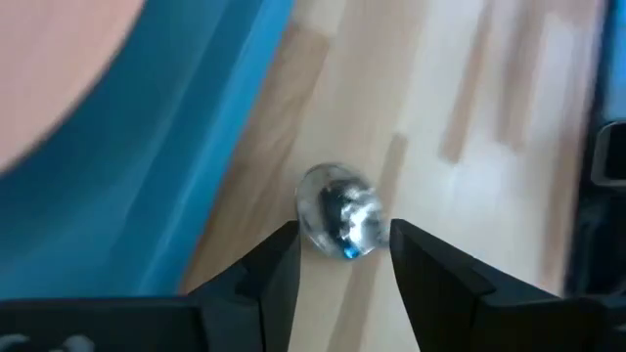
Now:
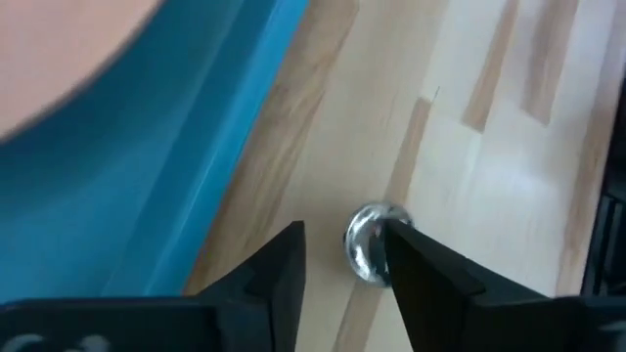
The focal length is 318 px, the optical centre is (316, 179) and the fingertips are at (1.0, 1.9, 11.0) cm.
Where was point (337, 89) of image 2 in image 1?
[312, 128]
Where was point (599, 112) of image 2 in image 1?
[566, 139]
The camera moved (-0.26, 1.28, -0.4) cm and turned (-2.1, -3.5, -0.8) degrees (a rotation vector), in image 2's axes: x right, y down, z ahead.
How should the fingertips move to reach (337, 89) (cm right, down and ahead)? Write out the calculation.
Match in image 1: (312, 128)
Lens distortion: small
Corrected for the turn = (312, 128) rotated by (2.1, 3.5, 0.8) degrees = (332, 116)
Parallax in y = 116 - 89 = 27 px
Pixels from centre = 116 - 179 = -63 px
Depth = (focal length * move down - pixels from centre * move ahead) / parallax = (318 * 1.28 - (-63) * (-0.4)) / 27 = (407.04 - 25.2) / 27 = 381.84 / 27 = 14.1 cm
Right of the camera = (x - centre x) * depth / focal length = (337 - 316) * 14.1 / 318 = 0.9 cm
Down from the camera = (y - centre y) * depth / focal length = (89 - 179) * 14.1 / 318 = -4.0 cm
From the fingertips = (right, down, depth) - fingertips = (0.9, -4.0, 14.1) - (1.0, 1.9, 11.0) = (-0.1, -5.9, 3.1) cm
Between the fingers? no
